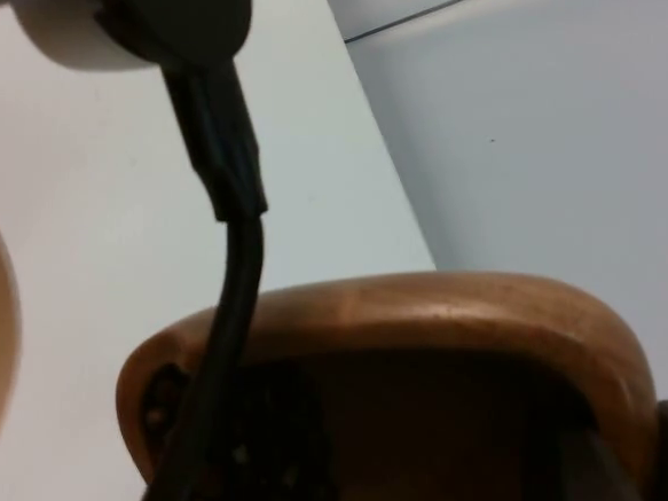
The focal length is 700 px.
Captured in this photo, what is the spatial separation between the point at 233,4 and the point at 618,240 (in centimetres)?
51.9

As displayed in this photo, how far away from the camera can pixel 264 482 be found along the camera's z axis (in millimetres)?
129

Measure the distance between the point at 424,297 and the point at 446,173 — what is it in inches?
19.92

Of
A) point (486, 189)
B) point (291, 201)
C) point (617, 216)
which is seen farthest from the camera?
point (486, 189)

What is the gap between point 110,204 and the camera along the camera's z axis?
0.376m

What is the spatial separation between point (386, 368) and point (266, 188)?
349mm

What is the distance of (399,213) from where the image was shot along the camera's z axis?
58.3 centimetres

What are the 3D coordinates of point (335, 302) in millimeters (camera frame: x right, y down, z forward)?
(0, 8, 112)

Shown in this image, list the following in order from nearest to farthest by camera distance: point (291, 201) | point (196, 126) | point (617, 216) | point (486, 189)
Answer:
point (196, 126), point (291, 201), point (617, 216), point (486, 189)

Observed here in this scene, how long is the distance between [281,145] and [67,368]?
0.210 meters

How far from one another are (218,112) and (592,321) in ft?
0.201

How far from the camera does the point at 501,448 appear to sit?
127 millimetres

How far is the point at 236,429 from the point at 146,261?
278 millimetres

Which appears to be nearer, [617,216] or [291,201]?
[291,201]

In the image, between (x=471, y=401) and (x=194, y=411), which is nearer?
(x=194, y=411)

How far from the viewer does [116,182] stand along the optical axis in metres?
0.380

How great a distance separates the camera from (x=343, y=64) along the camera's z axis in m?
0.542

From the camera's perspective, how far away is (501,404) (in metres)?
0.124

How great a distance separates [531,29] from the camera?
1.645 ft

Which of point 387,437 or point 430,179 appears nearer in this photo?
point 387,437

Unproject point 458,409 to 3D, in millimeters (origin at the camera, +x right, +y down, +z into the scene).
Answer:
(23, 29, 126)

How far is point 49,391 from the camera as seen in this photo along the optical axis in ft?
1.118

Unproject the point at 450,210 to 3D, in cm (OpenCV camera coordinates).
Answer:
(10.4, -3.6, 61.9)
